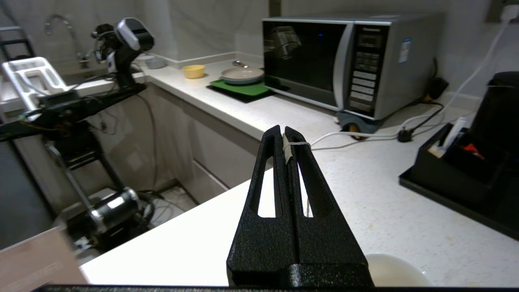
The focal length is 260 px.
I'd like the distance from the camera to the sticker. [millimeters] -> Estimated at 693 millimetres.
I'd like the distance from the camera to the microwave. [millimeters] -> Estimated at 730 millimetres.
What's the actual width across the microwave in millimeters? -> It measures about 270 millimetres.
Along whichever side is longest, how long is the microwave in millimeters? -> I make the microwave about 560 millimetres.
